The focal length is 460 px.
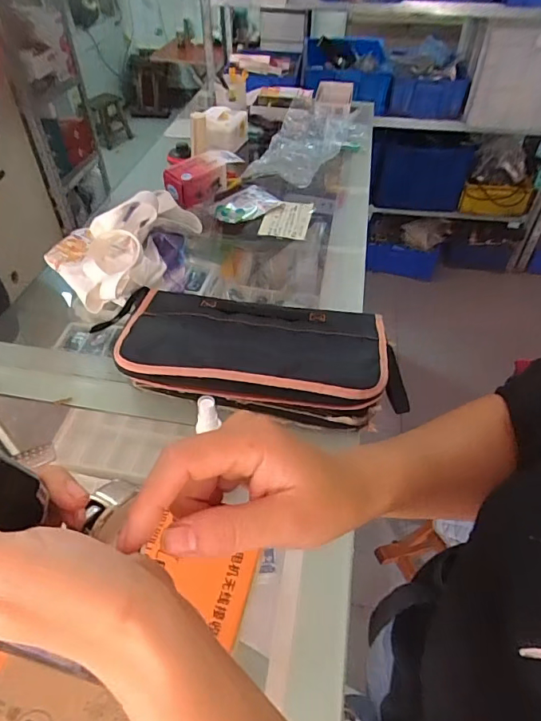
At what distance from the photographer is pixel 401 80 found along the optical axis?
163.9cm

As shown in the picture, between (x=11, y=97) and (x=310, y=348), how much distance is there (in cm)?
167.8

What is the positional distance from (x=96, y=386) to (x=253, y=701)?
48.3cm

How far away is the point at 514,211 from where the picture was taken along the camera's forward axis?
1906mm

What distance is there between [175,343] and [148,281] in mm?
170

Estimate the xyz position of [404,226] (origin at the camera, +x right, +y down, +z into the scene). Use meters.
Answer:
(0.587, -0.587, 2.014)

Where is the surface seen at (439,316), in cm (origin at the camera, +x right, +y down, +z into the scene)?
(74.0, -19.4, 202.3)

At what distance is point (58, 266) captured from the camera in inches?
26.39

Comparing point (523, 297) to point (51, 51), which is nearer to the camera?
point (51, 51)

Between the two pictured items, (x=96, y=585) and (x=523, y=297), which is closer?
(x=96, y=585)

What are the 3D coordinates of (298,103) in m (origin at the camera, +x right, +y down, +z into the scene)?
(0.071, -0.644, 1.156)

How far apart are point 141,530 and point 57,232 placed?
7.345ft

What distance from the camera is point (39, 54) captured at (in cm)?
162.3

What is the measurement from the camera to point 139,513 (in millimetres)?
181

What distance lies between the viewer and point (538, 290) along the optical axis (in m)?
2.053

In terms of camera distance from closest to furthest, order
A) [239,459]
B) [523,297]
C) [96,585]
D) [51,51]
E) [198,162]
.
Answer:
[96,585], [239,459], [198,162], [51,51], [523,297]

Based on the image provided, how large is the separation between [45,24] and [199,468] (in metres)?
1.977

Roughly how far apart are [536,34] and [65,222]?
6.370ft

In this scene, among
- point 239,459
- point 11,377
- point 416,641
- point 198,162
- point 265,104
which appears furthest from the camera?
point 265,104

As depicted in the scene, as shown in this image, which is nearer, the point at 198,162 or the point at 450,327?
the point at 198,162

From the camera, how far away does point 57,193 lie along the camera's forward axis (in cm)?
199.7

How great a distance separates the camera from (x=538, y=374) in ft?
1.046

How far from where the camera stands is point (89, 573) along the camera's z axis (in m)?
0.160
